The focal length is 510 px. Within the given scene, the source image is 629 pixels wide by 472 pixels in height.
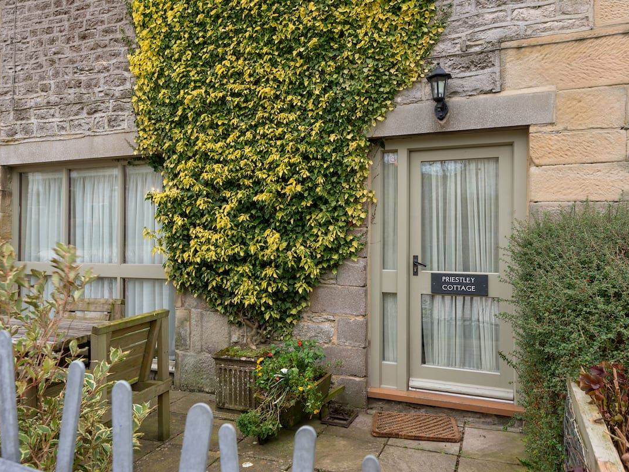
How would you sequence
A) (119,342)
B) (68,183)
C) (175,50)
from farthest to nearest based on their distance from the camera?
(68,183) > (175,50) > (119,342)

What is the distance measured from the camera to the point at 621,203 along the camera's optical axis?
3.65 m

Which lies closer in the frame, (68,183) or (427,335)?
(427,335)

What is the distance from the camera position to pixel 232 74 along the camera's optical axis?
15.6 ft

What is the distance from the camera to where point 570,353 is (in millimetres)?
2385

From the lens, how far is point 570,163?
3829 mm

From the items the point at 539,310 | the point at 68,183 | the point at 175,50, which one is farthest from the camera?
the point at 68,183

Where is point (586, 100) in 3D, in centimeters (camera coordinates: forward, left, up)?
(379, -205, 102)

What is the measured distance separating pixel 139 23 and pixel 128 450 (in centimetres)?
510

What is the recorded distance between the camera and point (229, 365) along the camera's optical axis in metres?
4.39

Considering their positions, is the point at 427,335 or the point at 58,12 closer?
the point at 427,335

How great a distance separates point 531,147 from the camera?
3.93 m

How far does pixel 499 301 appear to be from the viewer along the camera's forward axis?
4217 millimetres

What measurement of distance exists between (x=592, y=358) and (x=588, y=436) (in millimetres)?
677

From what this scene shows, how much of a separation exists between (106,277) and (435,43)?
4.16 metres

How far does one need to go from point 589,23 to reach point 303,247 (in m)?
2.83

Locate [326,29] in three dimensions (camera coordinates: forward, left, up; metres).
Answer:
(4.37, -0.10, 1.77)

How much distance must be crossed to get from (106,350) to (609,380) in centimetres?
275

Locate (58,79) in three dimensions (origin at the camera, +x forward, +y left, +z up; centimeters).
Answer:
(570, 285, 174)

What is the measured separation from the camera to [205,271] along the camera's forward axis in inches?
192

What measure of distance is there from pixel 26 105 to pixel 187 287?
9.72ft

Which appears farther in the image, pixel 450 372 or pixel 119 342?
pixel 450 372

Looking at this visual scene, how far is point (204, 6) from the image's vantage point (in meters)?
4.84
